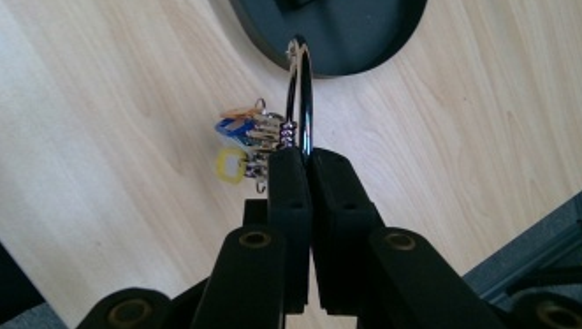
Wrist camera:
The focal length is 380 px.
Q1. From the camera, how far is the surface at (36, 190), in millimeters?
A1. 264

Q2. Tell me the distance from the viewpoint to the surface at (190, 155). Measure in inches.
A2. 11.6

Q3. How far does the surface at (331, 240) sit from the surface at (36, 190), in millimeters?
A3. 266

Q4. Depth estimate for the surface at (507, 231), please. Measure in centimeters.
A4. 39.5

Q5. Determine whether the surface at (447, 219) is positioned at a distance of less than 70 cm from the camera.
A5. yes

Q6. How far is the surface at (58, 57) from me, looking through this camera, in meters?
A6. 0.258

